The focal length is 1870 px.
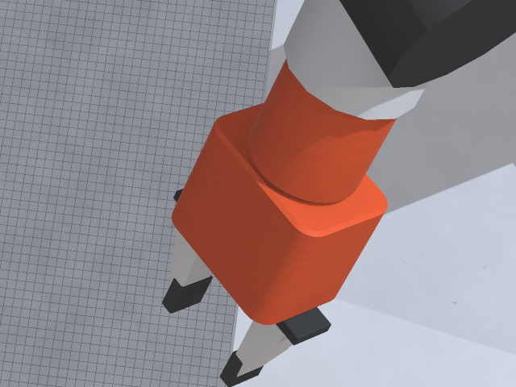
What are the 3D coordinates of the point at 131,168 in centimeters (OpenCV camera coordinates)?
(-14.6, -2.8, 215.1)

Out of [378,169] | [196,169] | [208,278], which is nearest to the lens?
[196,169]

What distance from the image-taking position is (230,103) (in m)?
2.173

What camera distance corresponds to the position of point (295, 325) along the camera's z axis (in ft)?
2.746

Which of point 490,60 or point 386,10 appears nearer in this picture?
point 386,10

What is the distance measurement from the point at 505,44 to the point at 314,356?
25.8cm

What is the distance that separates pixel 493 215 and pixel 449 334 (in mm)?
89

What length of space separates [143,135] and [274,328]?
1.333 m

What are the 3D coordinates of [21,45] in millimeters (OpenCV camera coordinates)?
(-277, -173, 2192)

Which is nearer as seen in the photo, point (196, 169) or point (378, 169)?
point (196, 169)

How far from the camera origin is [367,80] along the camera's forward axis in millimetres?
742

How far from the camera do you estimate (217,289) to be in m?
2.112

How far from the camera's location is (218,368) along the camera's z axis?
6.845ft

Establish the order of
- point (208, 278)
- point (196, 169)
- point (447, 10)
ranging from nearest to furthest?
point (447, 10) < point (196, 169) < point (208, 278)

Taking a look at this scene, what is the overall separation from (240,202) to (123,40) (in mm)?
1403

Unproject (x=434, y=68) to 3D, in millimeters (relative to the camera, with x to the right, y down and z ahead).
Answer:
(70, -49, 738)

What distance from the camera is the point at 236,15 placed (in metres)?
2.203

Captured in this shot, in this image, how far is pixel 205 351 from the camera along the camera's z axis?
6.863 feet

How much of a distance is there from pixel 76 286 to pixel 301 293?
130.9cm

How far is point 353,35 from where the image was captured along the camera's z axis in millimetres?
731

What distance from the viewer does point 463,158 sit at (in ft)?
4.197

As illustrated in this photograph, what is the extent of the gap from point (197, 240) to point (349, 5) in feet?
0.547

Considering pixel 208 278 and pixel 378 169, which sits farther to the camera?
pixel 378 169
